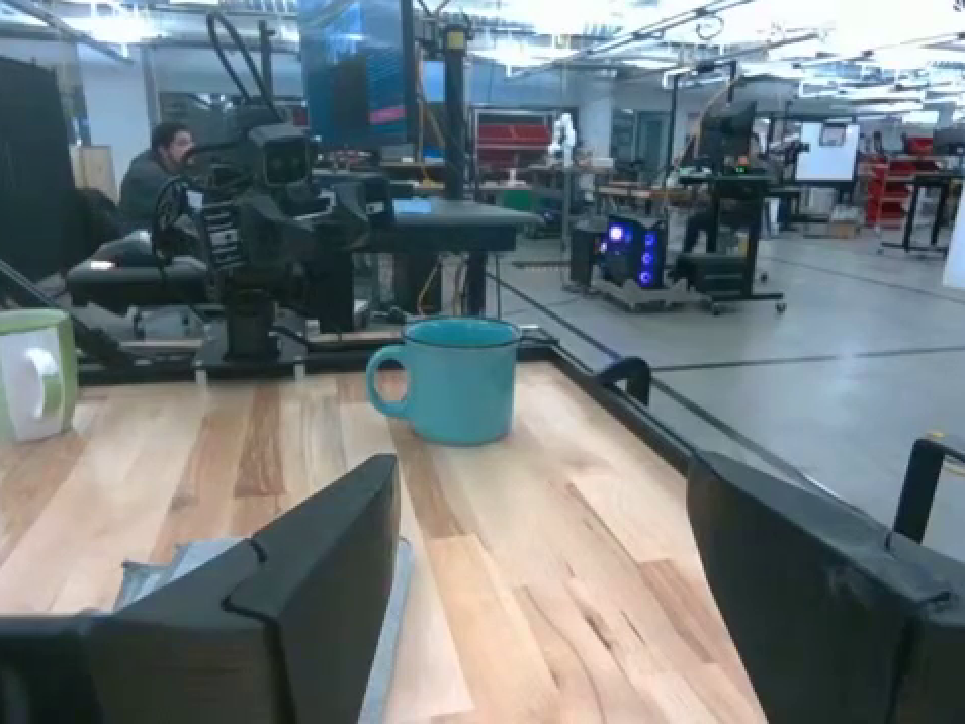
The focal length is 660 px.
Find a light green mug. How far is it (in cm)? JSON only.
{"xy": [15, 346], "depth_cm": 54.5}
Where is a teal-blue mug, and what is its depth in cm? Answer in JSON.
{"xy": [454, 352], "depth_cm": 56.4}
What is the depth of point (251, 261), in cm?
58.2
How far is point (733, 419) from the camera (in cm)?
295.3
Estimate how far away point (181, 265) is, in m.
1.05
